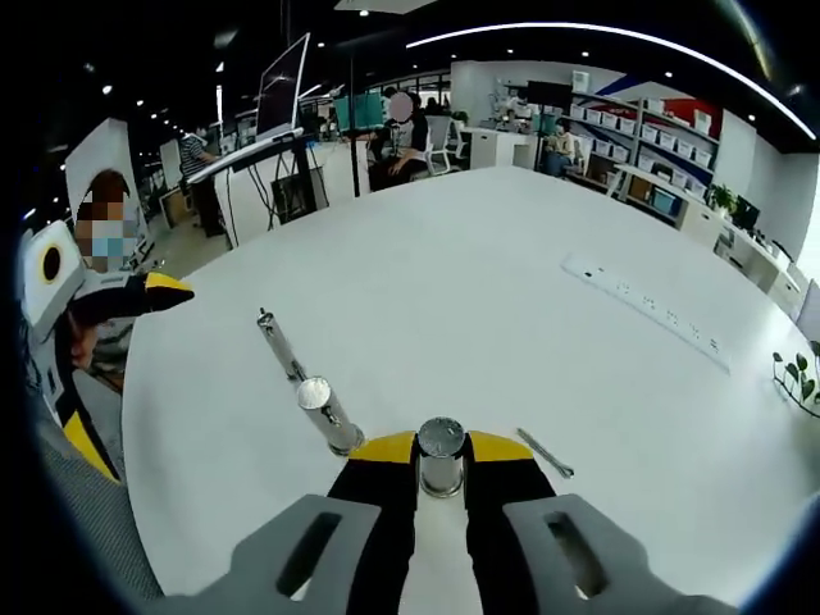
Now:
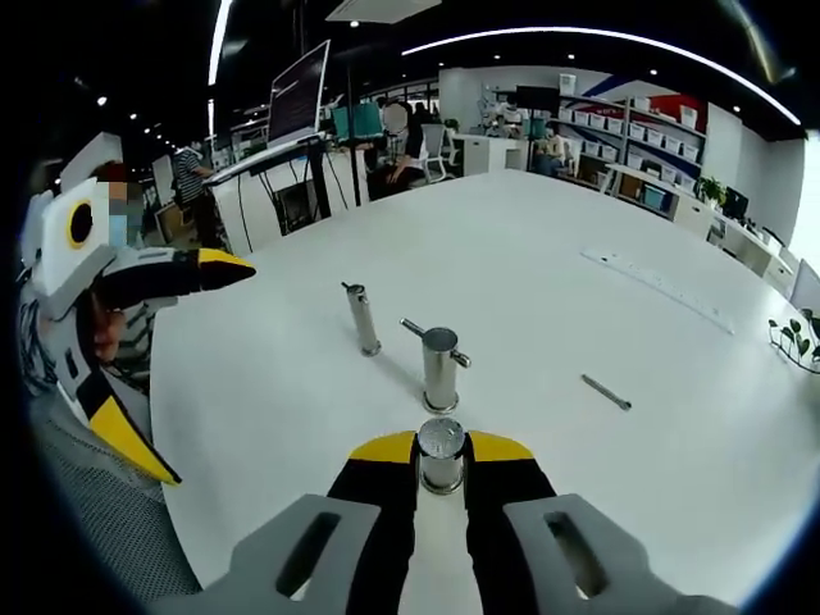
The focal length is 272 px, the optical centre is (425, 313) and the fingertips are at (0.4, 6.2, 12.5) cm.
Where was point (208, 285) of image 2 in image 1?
[156, 307]
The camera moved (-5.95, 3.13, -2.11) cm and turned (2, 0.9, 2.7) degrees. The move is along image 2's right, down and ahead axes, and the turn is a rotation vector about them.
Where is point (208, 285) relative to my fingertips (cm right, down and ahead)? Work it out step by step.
In image 1: (156, 307)
Lens distortion: too large to triangulate
Depth ~ 14.8 cm
Right of the camera ~ -15.6 cm
Down from the camera ~ -2.0 cm
From the fingertips = (right, down, depth) - fingertips = (-15.6, -2.0, 14.8) - (0.4, 6.2, 12.5) = (-16.0, -8.2, 2.3) cm
Would closing now pinch that exact spot? no
